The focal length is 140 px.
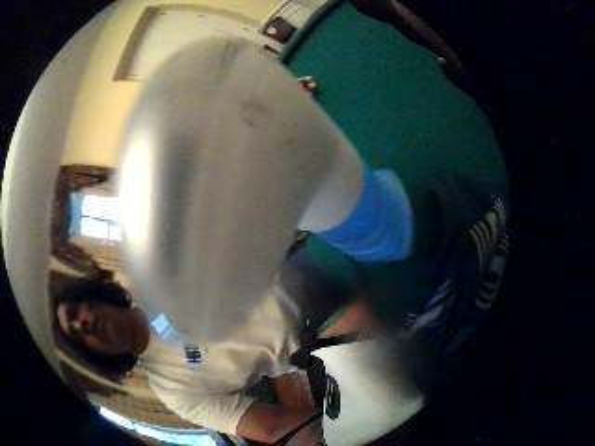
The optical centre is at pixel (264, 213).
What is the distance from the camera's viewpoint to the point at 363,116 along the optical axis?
0.20 meters

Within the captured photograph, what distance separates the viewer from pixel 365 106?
0.633ft

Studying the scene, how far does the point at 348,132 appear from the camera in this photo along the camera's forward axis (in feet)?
0.74

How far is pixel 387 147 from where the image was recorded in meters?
0.17
